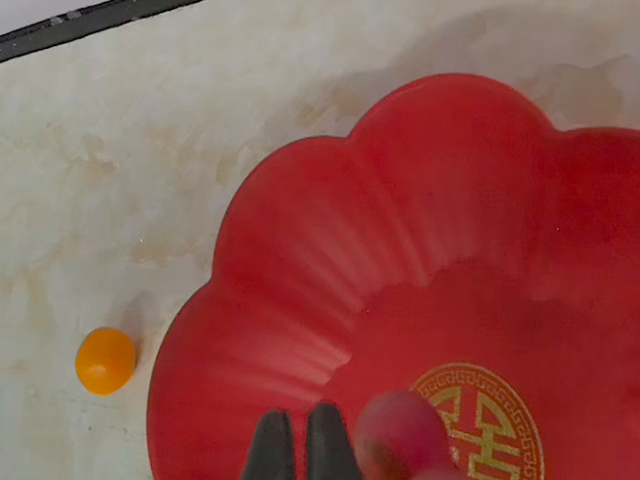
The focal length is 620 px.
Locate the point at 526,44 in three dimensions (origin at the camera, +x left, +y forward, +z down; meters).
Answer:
(-0.096, 0.282, -0.086)

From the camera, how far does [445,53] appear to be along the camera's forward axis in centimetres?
30.4

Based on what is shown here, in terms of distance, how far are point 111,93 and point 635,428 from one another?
376mm

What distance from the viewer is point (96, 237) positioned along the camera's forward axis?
424mm

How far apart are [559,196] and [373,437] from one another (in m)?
0.142

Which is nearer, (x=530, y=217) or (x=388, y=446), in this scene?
(x=388, y=446)

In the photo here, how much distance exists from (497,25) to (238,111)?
0.533 feet

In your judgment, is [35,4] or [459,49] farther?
[35,4]

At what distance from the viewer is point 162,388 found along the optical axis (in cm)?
29.7

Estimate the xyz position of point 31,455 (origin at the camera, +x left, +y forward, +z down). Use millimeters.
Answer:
(178, 413, 118)

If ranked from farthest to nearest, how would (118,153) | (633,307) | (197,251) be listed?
(118,153) → (197,251) → (633,307)

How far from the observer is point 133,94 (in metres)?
0.434

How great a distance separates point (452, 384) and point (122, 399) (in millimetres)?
200

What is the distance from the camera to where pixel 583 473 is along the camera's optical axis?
24.5cm

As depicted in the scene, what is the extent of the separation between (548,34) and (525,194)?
8.1 centimetres

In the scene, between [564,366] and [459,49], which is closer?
[564,366]

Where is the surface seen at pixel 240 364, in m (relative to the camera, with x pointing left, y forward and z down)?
(0.037, 0.301, 0.049)

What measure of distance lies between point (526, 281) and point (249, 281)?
0.394ft

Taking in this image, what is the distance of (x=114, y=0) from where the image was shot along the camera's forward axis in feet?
1.645

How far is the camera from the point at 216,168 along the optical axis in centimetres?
37.5

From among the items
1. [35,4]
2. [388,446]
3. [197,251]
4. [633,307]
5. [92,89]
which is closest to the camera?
[388,446]

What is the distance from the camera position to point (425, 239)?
28.3cm

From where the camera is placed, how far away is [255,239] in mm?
291
